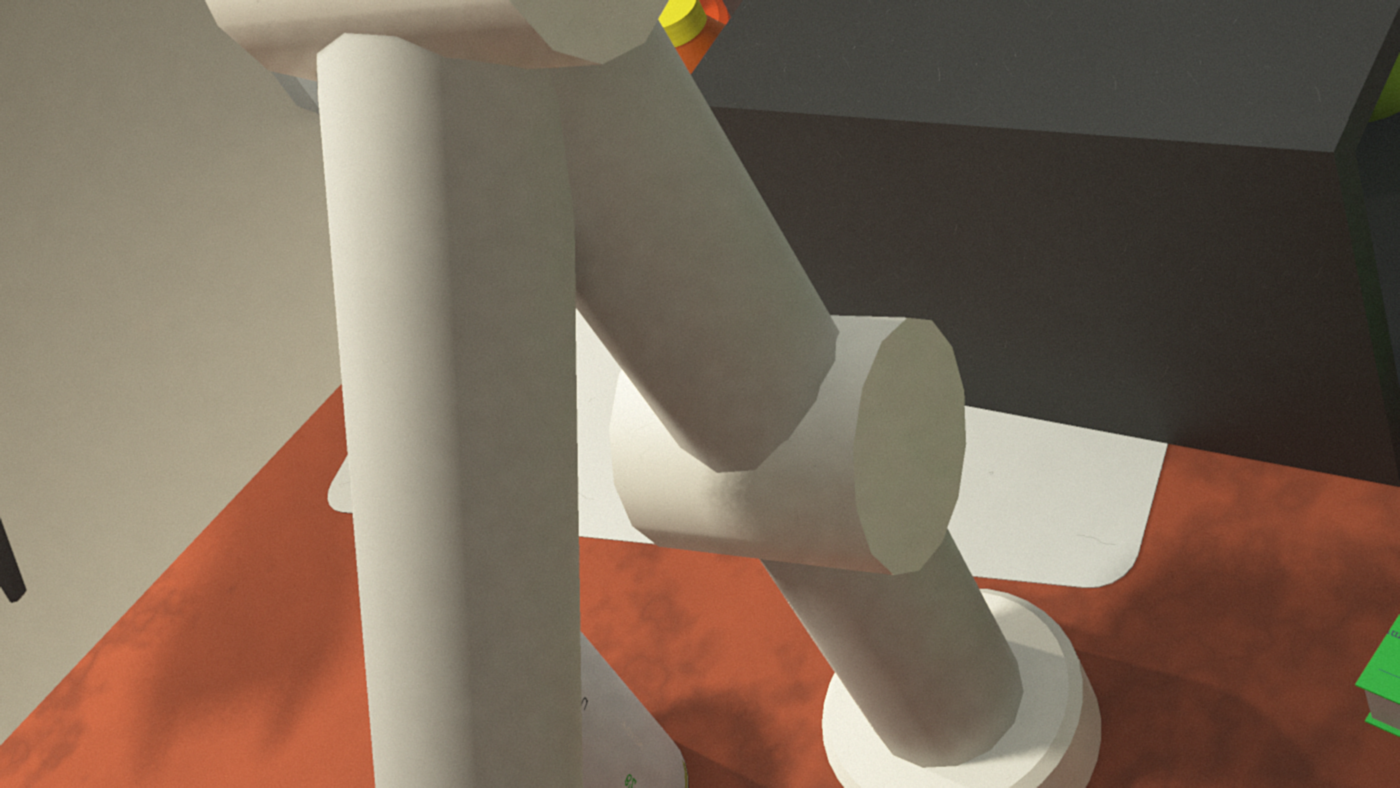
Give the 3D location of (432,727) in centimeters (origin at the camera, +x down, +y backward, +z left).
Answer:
(8.4, -42.8, 6.7)

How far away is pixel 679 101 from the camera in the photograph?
396 mm

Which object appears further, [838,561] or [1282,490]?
[1282,490]

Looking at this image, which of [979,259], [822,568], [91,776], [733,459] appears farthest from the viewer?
[91,776]

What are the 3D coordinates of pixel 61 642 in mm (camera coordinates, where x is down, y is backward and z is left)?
(308, -2116, 793)

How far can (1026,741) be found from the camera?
585mm

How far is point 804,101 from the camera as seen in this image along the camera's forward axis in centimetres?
63.3

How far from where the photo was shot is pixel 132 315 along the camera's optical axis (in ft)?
8.322

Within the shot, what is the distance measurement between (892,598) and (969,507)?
18.9 centimetres

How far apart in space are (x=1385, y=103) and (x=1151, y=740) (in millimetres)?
285

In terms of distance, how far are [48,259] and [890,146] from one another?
2410mm

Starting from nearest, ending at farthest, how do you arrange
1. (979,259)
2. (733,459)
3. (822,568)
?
1. (733,459)
2. (822,568)
3. (979,259)

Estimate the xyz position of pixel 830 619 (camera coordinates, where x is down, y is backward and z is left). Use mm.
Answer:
(70, -529, -40)

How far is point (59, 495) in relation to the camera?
2.319 meters

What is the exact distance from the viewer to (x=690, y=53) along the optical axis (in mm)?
841

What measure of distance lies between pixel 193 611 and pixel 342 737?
0.468 ft

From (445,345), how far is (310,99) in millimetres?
2385

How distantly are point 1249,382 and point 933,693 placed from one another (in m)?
0.174

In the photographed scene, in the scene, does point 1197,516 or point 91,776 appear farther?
point 91,776

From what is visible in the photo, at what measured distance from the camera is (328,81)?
36.5cm

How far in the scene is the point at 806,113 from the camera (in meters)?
0.628

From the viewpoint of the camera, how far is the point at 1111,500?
0.677 m

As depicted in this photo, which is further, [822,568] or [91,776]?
[91,776]
